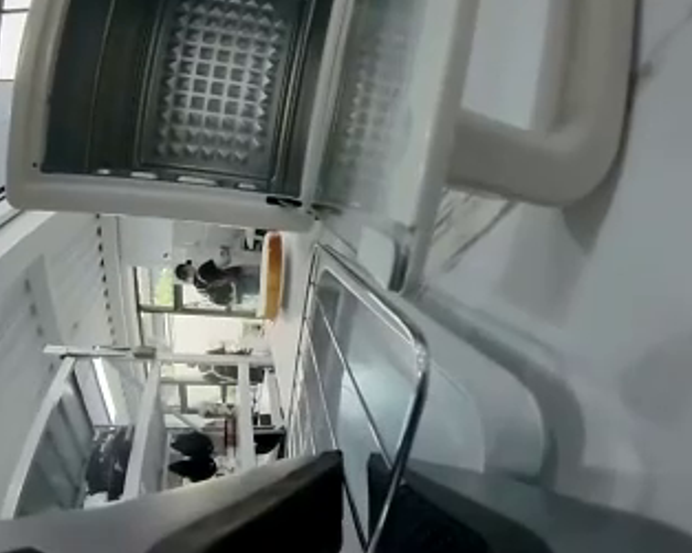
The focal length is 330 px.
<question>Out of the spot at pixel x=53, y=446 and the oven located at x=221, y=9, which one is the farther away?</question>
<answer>The spot at pixel x=53, y=446.</answer>
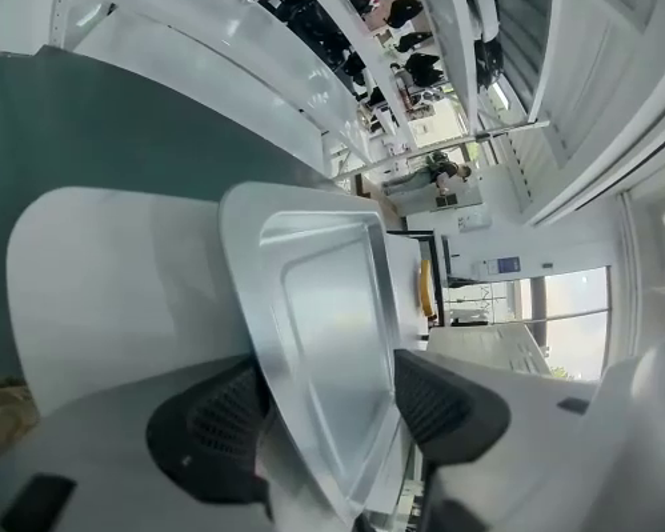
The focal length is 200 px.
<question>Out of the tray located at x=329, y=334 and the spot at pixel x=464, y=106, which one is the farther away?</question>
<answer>The spot at pixel x=464, y=106.</answer>
